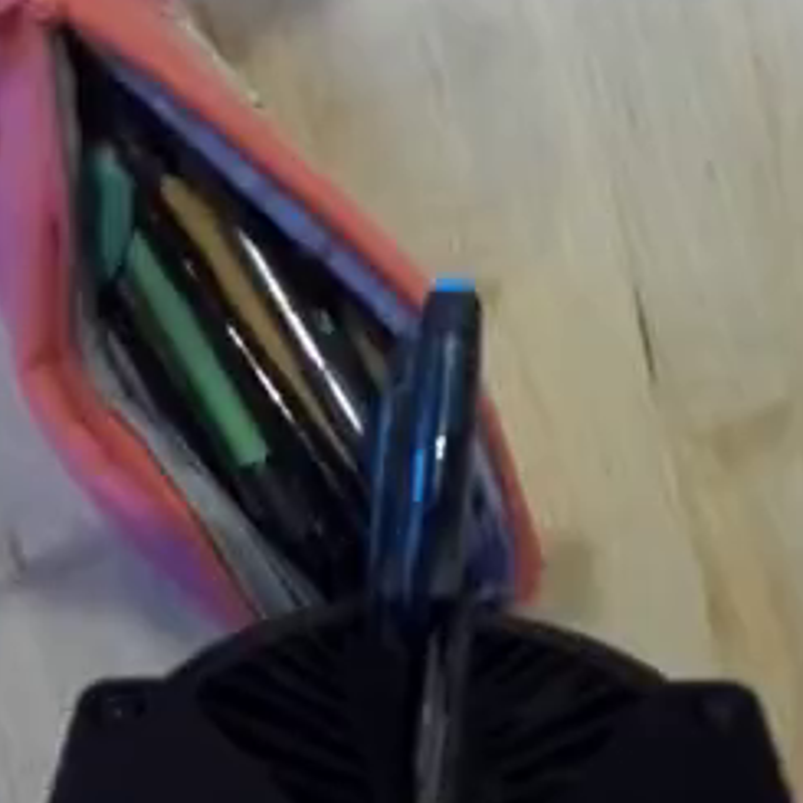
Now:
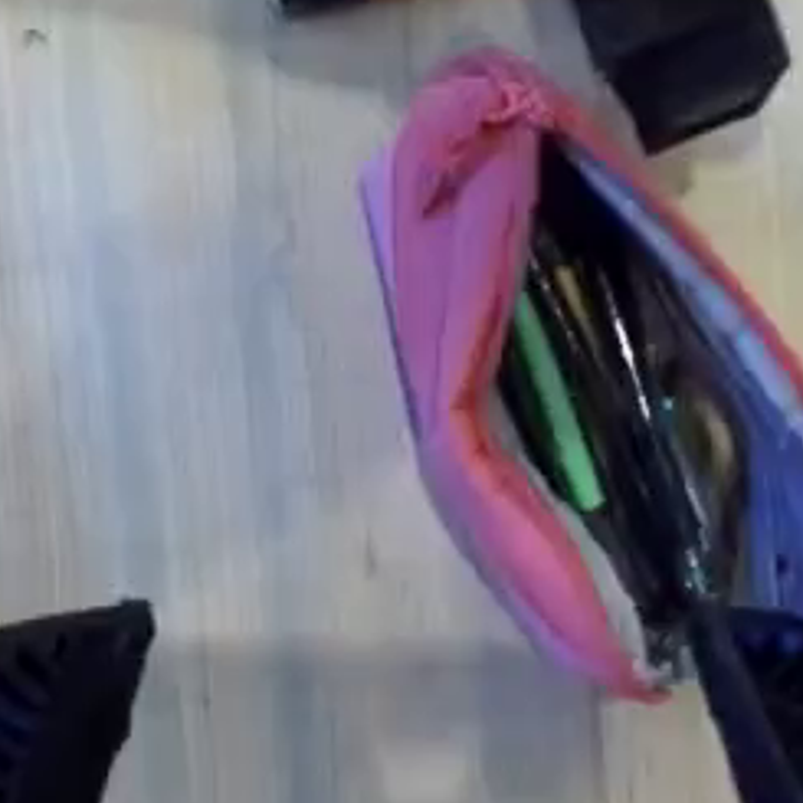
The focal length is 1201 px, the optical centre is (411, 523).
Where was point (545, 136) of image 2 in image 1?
[60, 29]
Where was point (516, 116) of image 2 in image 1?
[13, 10]
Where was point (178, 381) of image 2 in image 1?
out of view
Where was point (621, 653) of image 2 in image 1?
hidden
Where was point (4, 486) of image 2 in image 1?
out of view
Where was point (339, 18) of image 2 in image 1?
out of view
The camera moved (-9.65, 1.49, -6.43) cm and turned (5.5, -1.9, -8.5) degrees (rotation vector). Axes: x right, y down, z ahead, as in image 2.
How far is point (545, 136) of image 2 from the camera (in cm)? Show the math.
In image 1: (60, 29)
Lens distortion: small
Without the rotation = (60, 29) rotated by (-5.5, 1.9, 8.5) degrees = (179, 121)
Shift in x = 179 - 545 = -366 px
Pixels from centre = 179 - 411 = -232 px
Depth = (focal length * move right - pixels from centre * move ahead) / shift = (1201 * (-9.65) - (-232) * (-6.43)) / (-366) = (-11589.65 - 1491.76) / (-366) = -13081.41 / (-366) = 35.7 cm
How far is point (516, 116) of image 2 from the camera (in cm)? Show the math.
In image 1: (13, 10)
Lens distortion: small
Without the rotation = (13, 10) rotated by (-5.5, 1.9, 8.5) degrees = (138, 98)
Shift in x = 138 - 516 = -378 px
Pixels from centre = 138 - 411 = -273 px
Depth = (focal length * move right - pixels from centre * move ahead) / shift = (1201 * (-9.65) - (-273) * (-6.43)) / (-378) = (-11589.65 - 1755.39) / (-378) = -13345.04 / (-378) = 35.3 cm
